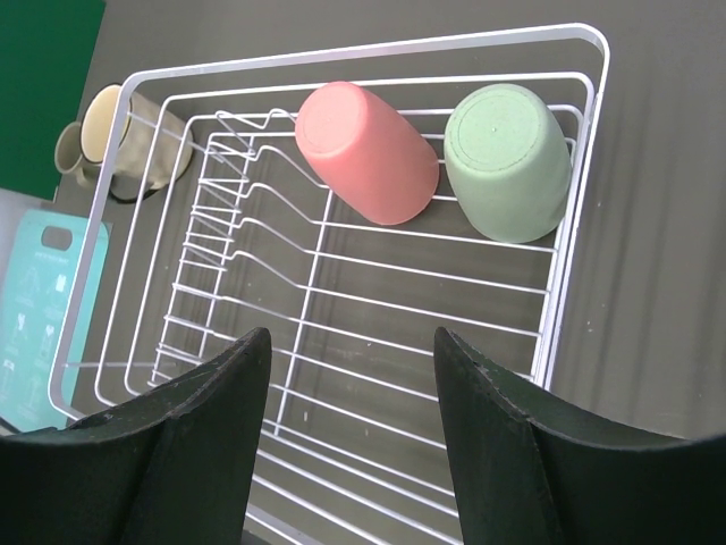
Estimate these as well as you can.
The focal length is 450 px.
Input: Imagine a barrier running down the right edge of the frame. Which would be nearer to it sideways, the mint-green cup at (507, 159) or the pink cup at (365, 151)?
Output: the mint-green cup
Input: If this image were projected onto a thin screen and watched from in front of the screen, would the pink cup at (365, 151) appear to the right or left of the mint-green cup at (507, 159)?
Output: left
